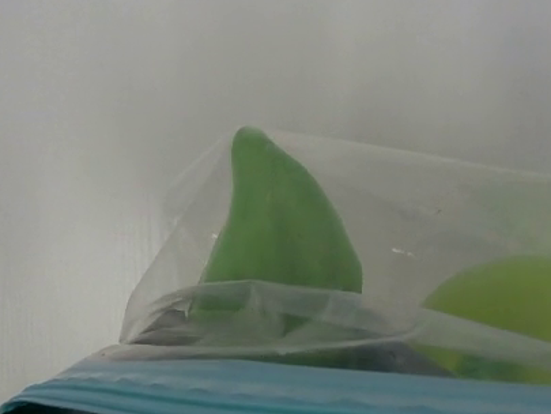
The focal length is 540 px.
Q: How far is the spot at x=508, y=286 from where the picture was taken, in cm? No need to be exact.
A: 26
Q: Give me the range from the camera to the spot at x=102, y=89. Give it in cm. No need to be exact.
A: 31
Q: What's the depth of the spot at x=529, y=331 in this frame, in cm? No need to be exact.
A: 25
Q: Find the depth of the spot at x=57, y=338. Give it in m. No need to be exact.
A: 0.32
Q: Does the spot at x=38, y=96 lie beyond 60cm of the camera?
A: No
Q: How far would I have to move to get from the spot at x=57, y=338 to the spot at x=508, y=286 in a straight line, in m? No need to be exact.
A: 0.26
